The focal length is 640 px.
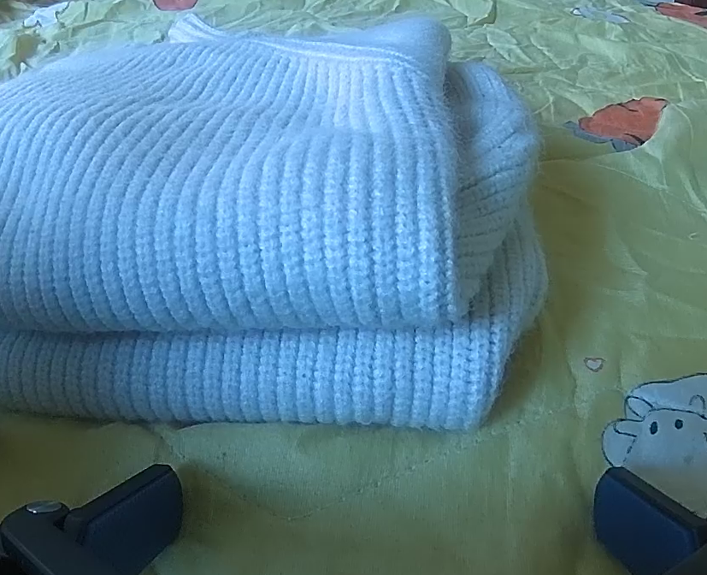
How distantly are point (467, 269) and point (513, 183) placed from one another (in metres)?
0.040

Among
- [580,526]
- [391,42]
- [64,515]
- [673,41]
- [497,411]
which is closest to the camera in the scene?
[64,515]

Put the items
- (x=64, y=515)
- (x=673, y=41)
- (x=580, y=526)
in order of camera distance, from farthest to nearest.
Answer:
(x=673, y=41)
(x=580, y=526)
(x=64, y=515)

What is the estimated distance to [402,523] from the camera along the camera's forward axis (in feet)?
0.446

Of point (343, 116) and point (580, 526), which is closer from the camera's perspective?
point (580, 526)

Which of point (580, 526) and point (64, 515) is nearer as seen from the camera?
point (64, 515)

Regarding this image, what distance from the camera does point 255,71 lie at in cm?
20.4

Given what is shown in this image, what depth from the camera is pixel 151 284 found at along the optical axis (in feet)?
0.446

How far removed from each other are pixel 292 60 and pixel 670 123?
219 mm

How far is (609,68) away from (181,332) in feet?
1.217

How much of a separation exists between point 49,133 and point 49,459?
8.8 cm

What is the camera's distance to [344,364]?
147mm

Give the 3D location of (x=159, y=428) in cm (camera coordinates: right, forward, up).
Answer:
(-5.1, 15.9, -3.6)

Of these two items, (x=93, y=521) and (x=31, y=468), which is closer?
(x=93, y=521)

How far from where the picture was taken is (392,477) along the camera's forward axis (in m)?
0.146

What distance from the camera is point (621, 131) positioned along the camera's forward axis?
0.307 m

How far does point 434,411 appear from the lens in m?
0.149

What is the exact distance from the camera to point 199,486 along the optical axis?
0.146 m

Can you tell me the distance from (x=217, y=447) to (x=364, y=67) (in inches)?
4.86

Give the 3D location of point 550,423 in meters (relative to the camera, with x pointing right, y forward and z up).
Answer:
(0.051, 0.157, -0.035)

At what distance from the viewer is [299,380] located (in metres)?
0.149

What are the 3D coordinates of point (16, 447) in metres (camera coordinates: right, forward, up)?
(-0.094, 0.154, -0.042)

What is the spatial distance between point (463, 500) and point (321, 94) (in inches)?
4.74
